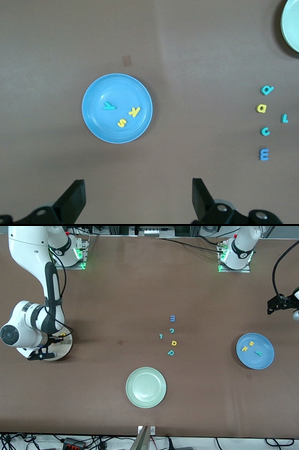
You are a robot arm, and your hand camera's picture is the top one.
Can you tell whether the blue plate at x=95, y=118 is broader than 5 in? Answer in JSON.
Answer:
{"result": true}
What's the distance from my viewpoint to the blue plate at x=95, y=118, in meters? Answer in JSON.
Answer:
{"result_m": 0.53}
